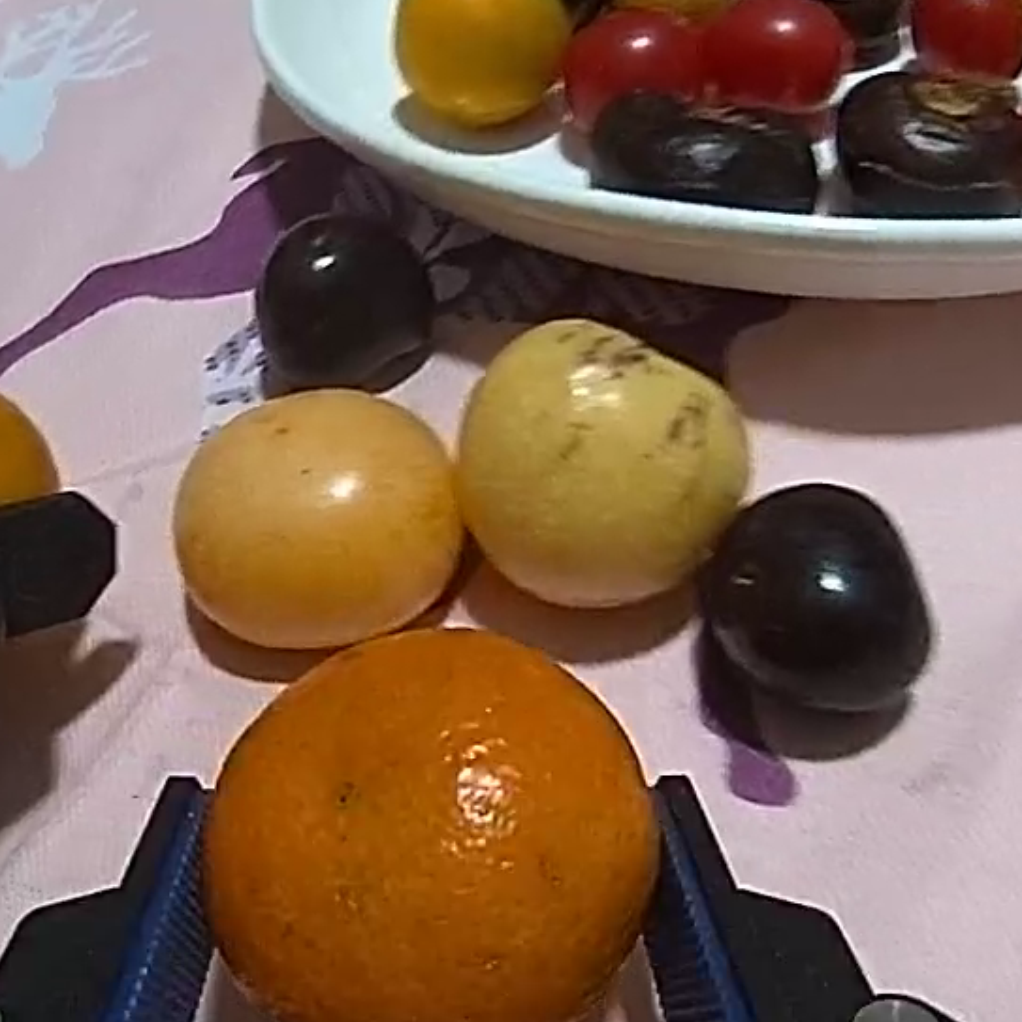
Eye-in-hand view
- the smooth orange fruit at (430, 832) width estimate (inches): 1.8
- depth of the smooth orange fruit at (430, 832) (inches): 4.0
